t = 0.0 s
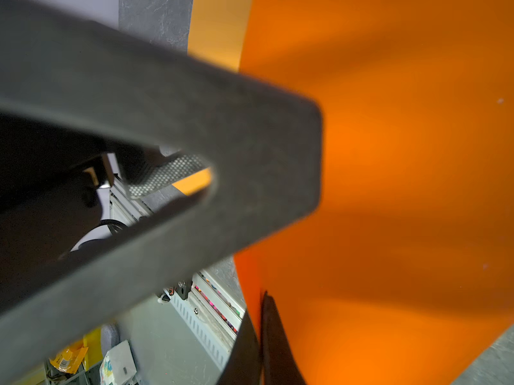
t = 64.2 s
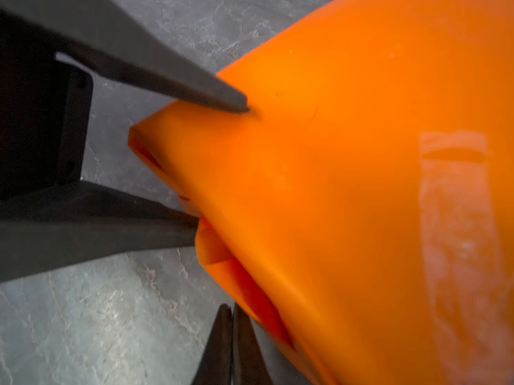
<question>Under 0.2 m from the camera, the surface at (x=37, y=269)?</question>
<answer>Yes</answer>
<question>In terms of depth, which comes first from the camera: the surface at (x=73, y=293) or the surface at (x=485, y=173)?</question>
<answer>I'd say the surface at (x=485, y=173).</answer>
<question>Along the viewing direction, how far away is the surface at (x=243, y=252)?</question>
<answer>About 0.075 m from the camera.</answer>
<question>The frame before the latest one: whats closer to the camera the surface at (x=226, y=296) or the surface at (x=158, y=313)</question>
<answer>The surface at (x=226, y=296).</answer>
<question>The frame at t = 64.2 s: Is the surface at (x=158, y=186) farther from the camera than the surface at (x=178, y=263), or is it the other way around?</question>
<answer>My answer is the surface at (x=158, y=186).</answer>
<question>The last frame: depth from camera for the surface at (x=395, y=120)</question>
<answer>Depth: 0.097 m.</answer>
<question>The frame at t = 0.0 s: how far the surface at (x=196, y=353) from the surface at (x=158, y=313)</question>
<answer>Approximately 0.143 m.</answer>
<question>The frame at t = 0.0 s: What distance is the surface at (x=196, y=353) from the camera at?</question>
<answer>0.397 m from the camera.</answer>
